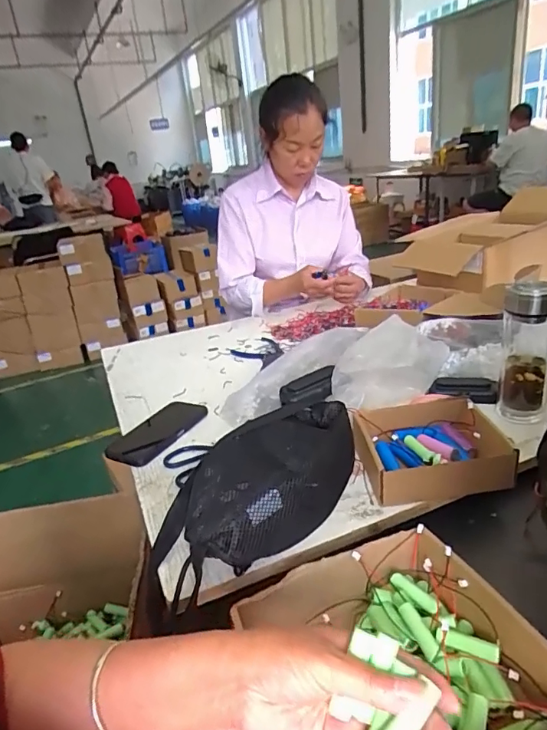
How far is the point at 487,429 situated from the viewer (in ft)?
1.985

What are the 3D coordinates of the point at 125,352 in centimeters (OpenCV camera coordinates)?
(-35.4, -3.0, 114.8)

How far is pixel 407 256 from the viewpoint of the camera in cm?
150.0

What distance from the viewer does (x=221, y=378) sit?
3.173 ft

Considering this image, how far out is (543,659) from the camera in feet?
1.155

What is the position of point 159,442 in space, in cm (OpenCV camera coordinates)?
(-17.5, 11.9, 73.7)

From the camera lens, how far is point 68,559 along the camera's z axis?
748mm

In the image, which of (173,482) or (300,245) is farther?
(300,245)

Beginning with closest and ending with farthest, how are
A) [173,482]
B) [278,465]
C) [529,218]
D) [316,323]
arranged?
[278,465] < [173,482] < [316,323] < [529,218]

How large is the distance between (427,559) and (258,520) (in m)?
0.165

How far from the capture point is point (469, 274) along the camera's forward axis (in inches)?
46.76

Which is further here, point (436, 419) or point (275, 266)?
point (275, 266)

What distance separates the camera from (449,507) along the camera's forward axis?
22.71 inches

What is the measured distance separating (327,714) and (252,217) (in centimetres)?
123.2

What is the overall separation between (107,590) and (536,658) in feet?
2.029

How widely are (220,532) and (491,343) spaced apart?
0.587 meters

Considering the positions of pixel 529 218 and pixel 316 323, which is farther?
pixel 529 218

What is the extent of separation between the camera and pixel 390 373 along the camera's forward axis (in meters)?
0.789

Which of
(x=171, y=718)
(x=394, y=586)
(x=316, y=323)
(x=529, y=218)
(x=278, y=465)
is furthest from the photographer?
(x=529, y=218)

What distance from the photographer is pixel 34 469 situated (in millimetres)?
2335

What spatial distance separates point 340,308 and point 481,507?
770mm

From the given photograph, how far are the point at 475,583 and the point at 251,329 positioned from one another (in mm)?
882

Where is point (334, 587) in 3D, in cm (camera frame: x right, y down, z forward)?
(5.8, 21.2, 45.7)
